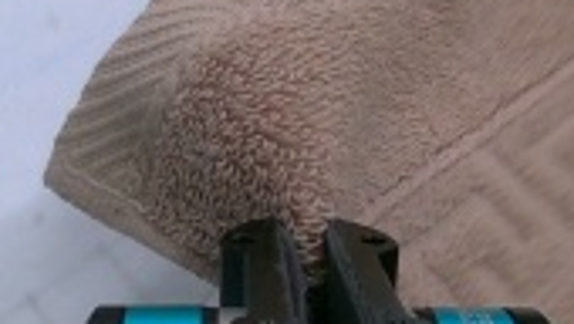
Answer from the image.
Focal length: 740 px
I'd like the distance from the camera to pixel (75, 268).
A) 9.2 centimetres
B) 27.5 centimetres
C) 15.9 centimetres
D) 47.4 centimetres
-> C)
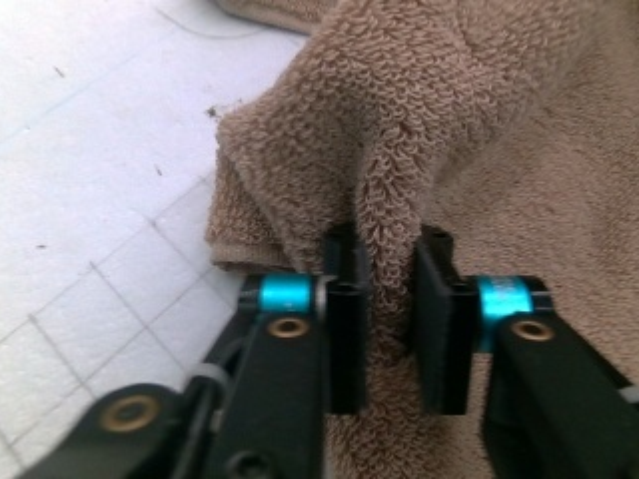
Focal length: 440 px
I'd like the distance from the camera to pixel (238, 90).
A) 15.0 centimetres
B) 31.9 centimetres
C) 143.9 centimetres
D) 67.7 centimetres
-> A)
